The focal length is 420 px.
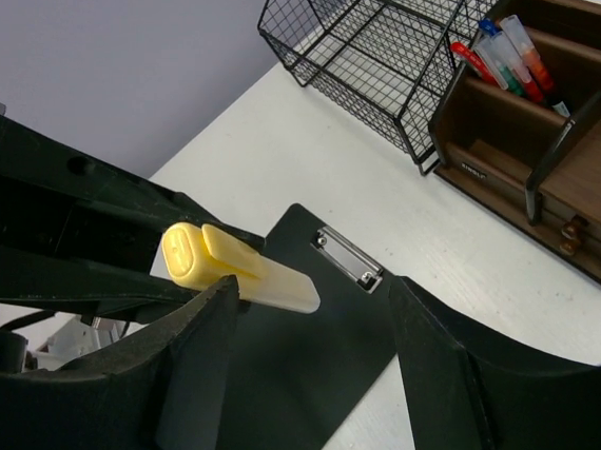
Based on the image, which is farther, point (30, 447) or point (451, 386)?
point (451, 386)

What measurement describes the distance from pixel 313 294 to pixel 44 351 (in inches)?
21.87

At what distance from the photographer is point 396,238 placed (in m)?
0.432

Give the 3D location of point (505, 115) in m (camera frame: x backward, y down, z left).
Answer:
(-0.337, -0.092, -0.171)

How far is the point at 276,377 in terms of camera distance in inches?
17.12

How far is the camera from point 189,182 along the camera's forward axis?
2.071 feet

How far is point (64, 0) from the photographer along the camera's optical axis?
51.2 cm

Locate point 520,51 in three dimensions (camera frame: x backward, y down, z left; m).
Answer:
(-0.303, -0.132, -0.166)

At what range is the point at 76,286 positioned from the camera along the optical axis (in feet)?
0.541

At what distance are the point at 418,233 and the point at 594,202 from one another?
6.70 inches

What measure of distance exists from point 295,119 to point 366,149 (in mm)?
128

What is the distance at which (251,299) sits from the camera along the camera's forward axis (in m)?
0.172

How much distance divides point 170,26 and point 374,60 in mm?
290

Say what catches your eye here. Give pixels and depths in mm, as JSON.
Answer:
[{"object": "highlighter", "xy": [235, 266], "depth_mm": 153}]

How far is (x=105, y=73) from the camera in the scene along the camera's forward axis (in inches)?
23.22

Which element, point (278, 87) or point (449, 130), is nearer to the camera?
point (449, 130)

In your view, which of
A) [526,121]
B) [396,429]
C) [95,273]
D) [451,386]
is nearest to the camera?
[451,386]

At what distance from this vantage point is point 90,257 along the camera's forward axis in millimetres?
198
